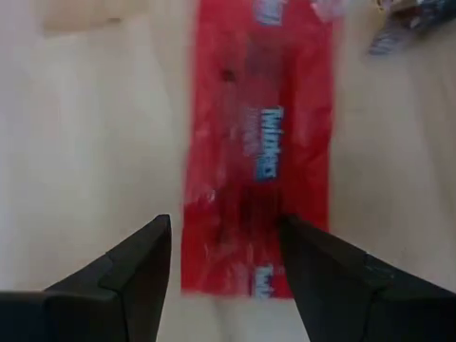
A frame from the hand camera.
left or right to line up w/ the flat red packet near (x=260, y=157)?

right

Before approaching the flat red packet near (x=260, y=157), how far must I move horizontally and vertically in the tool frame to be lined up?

0.5 inches right, then 0.9 inches up

